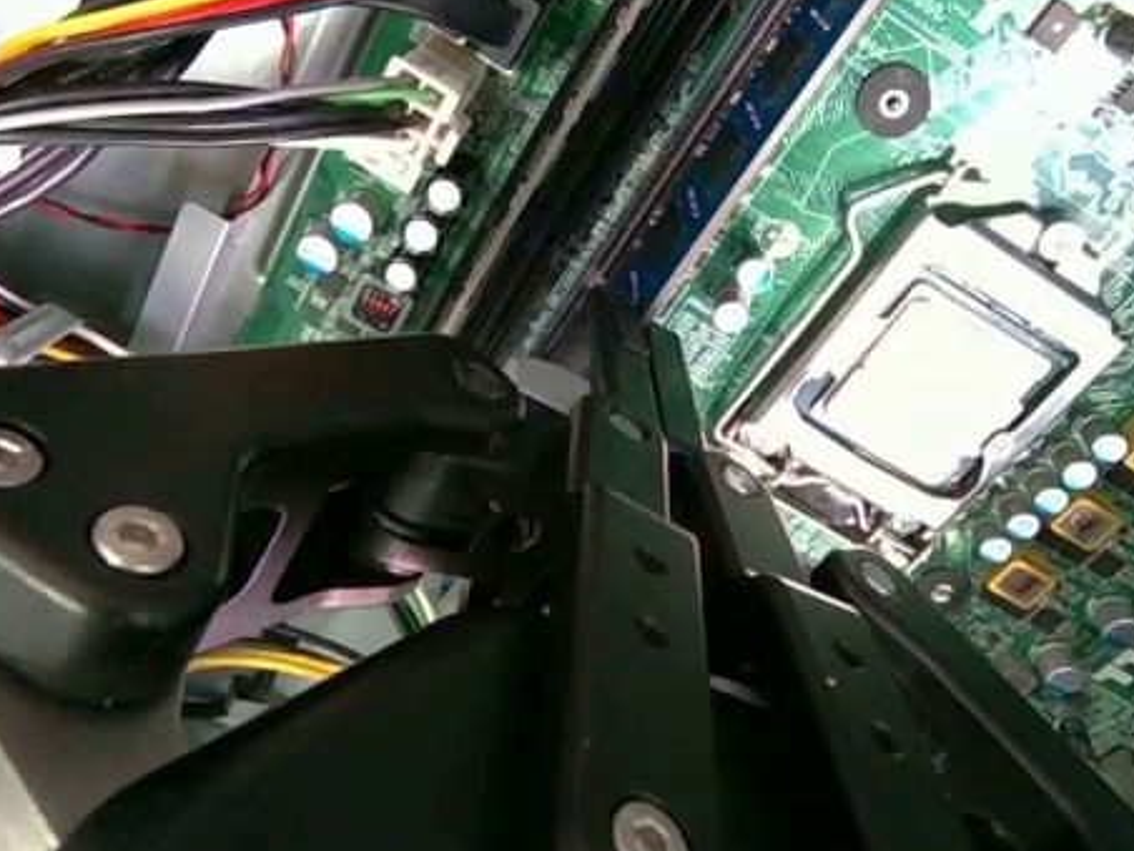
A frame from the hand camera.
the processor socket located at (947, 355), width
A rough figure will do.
Just about 6 centimeters.
